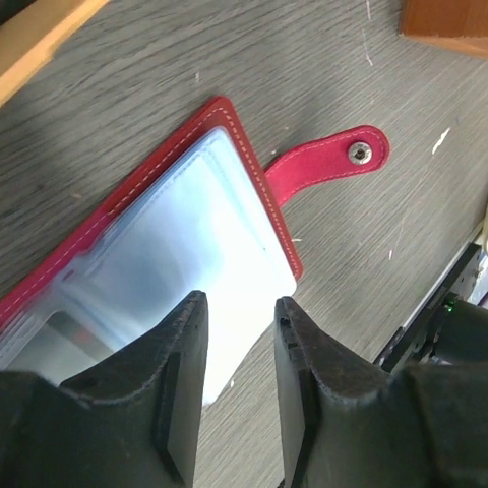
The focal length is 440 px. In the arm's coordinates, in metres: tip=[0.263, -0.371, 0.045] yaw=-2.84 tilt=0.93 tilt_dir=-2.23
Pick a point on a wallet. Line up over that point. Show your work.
Wallet: pixel (187, 233)
Where the gripper would land: (203, 283)
Gap right in the picture ~ -0.008 m
Gap up in the picture ~ 0.022 m
Picture right, in the arm's axes = (cos(yaw), sin(yaw)) = (cos(-2.84), sin(-2.84)) = (-0.955, -0.297)
Picture up, in the arm's axes = (-sin(yaw), cos(yaw)) = (0.297, -0.955)
Move = gap right * picture right + gap up * picture up = -0.008 * (-0.955, -0.297) + 0.022 * (0.297, -0.955) = (0.014, -0.019) m
Target = tip + move = (0.263, -0.371) + (0.014, -0.019) = (0.277, -0.390) m
Distance to move = sqrt(0.014**2 + (-0.019)**2) = 0.024 m
Lined up already (within 0.02 m)? 0.024 >= 0.02, so no
